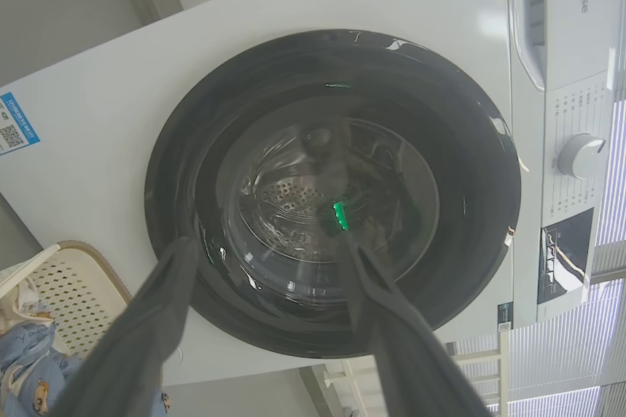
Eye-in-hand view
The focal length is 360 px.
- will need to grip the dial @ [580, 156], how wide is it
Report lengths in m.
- About 0.055 m
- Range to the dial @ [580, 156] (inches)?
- About 17.1 in
